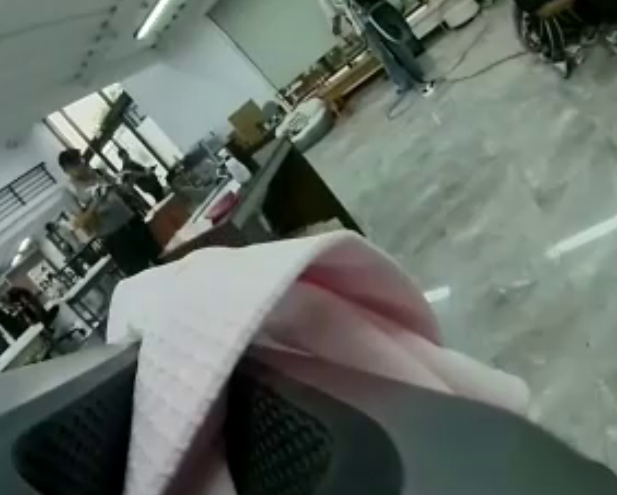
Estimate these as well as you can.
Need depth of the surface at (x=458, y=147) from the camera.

The camera is 198.5 cm from the surface at (x=458, y=147).

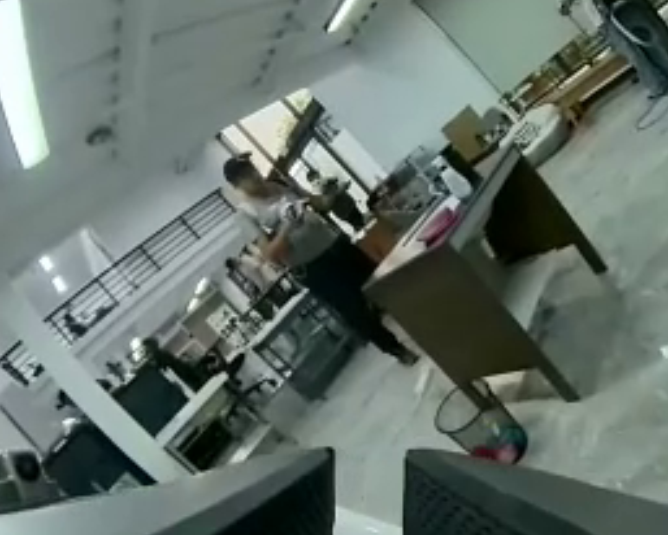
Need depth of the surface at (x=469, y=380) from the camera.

The camera is 144.4 cm from the surface at (x=469, y=380).

